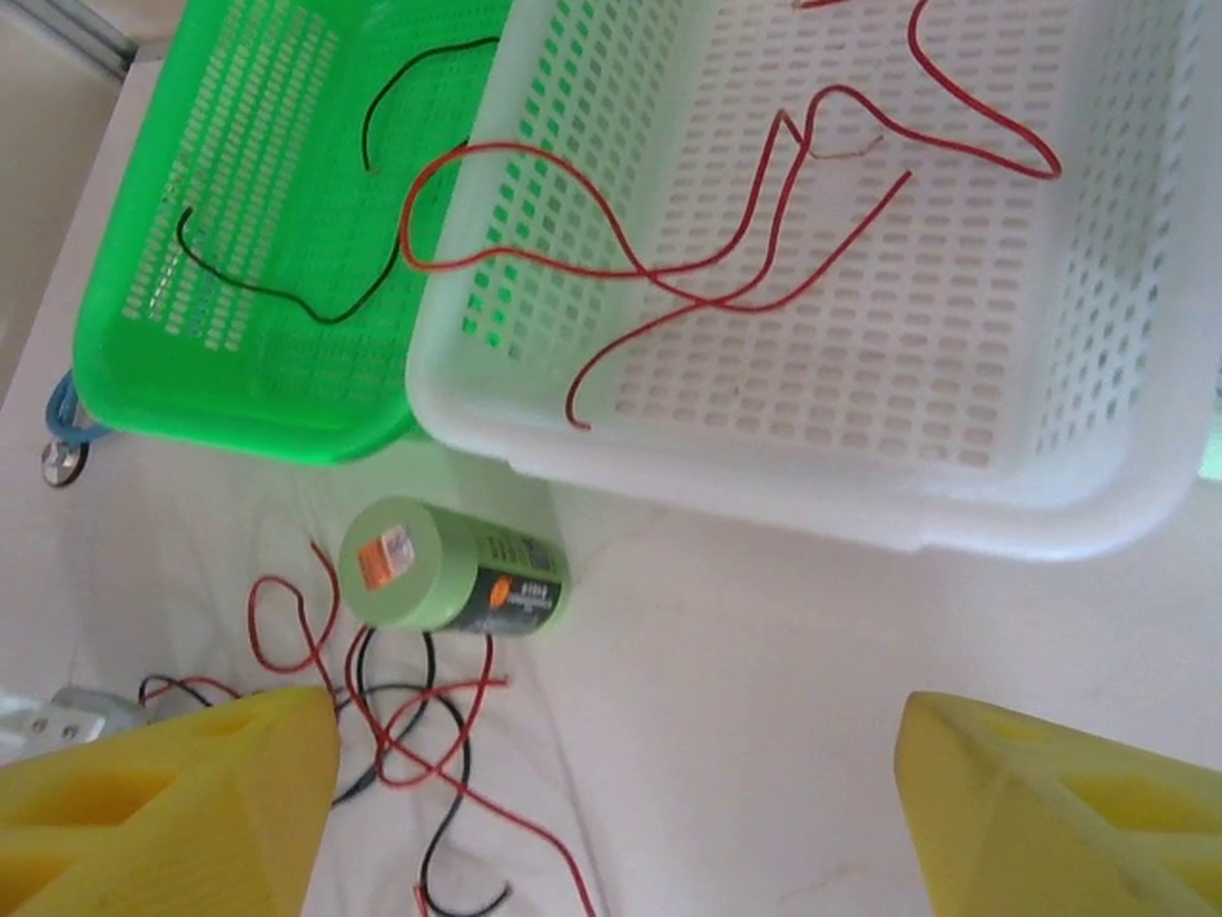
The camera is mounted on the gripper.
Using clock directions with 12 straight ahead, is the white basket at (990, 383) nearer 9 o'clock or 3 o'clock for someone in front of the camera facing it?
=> 9 o'clock
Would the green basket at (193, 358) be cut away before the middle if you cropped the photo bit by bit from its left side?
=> Yes
